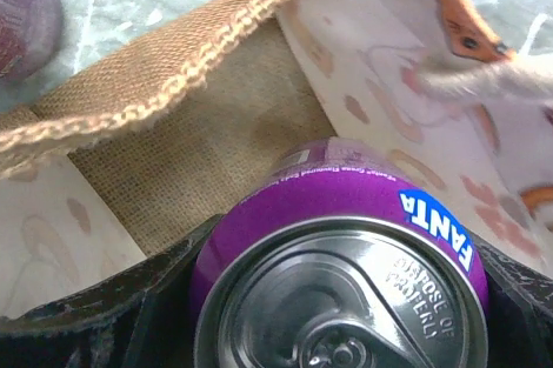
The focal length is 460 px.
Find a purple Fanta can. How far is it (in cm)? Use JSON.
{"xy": [340, 294], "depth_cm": 8.6}
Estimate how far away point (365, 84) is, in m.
0.170
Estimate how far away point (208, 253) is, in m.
0.094
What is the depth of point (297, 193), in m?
0.093
